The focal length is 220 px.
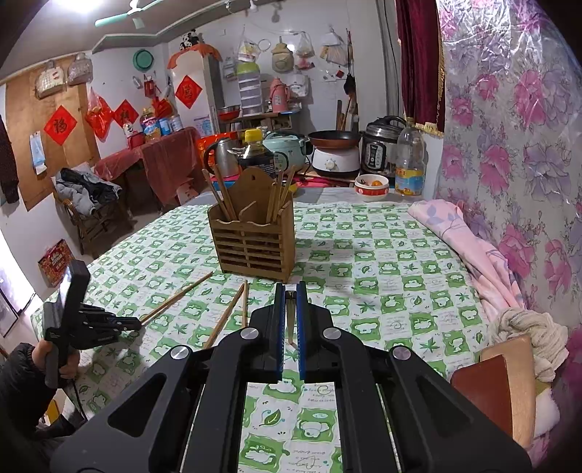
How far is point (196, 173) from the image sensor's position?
2.222 metres

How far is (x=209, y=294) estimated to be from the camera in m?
0.385

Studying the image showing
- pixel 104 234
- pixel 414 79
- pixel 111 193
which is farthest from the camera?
pixel 104 234

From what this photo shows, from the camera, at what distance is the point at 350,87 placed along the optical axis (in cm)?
194.1

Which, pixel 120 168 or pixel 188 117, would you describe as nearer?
pixel 120 168

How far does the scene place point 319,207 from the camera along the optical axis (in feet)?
2.292

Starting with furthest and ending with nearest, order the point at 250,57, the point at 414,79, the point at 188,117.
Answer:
the point at 188,117 → the point at 250,57 → the point at 414,79

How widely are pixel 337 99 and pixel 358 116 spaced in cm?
33.7

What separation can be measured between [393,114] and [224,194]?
215.5 centimetres

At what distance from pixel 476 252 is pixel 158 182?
2.136 m

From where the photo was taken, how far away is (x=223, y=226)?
15.38 inches

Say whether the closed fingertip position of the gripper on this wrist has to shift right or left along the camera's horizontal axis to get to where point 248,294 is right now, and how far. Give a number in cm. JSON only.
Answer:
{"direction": "left", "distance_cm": 7.8}

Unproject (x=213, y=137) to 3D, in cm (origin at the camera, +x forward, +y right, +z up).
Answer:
(206.7, -81.0, 98.9)

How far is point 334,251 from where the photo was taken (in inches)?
18.77

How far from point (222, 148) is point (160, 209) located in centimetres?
123.0

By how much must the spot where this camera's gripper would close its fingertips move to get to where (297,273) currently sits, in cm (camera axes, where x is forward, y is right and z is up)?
(29.6, 1.0, -4.0)

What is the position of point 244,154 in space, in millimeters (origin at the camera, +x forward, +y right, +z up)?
(407, -90, 151)

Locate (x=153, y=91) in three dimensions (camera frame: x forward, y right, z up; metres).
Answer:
(2.210, -1.921, 1.970)

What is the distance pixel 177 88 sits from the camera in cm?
207.2

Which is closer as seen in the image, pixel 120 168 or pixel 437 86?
pixel 437 86

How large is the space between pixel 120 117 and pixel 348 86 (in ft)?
8.926

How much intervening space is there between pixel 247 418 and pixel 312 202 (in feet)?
2.172

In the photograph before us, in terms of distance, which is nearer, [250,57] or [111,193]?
[111,193]

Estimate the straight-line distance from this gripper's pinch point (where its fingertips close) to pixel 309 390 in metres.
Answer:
0.177

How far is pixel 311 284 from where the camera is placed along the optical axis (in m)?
0.393

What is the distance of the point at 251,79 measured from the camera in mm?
1866

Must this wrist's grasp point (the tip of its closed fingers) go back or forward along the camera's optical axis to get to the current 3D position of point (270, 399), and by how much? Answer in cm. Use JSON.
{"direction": "forward", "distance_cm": 8.2}
